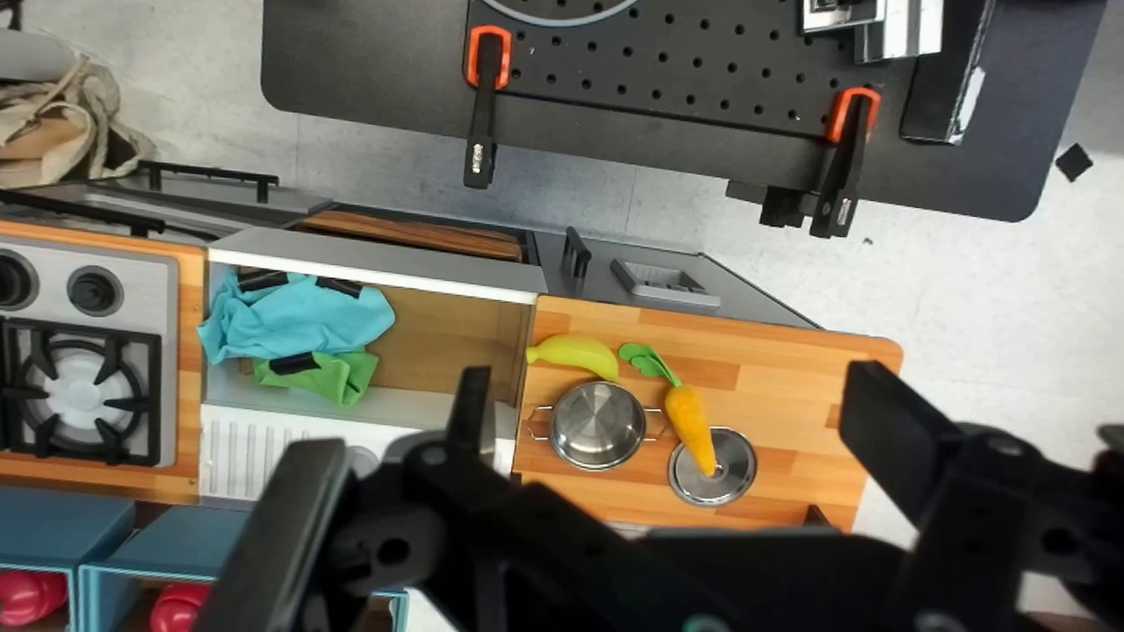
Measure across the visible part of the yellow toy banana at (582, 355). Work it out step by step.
Real size ≈ 8.9 cm
Endpoints: (534, 345), (618, 363)
Size in pixels = √((618 - 534)² + (363 - 345)²) = 86 px
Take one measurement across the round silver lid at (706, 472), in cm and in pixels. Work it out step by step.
Real size ≈ 10.0 cm
Endpoints: (673, 490), (753, 448)
Size in pixels = √((753 - 673)² + (490 - 448)²) = 90 px
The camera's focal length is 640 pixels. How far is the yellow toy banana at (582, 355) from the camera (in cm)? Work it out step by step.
Depth = focal length · real size / size in pixels = 640 · 8.9 / 86 = 66.2 cm
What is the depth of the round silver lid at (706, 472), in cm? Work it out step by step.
Depth = focal length · real size / size in pixels = 640 · 10.0 / 90 = 71.1 cm
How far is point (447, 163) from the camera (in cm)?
120.2
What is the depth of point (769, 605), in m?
0.083
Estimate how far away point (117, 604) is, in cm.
63.4
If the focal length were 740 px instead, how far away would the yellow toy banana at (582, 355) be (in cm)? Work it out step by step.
Depth = focal length · real size / size in pixels = 740 · 8.9 / 86 = 76.6 cm
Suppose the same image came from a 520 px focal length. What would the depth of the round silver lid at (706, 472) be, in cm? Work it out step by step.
Depth = focal length · real size / size in pixels = 520 · 10.0 / 90 = 57.8 cm
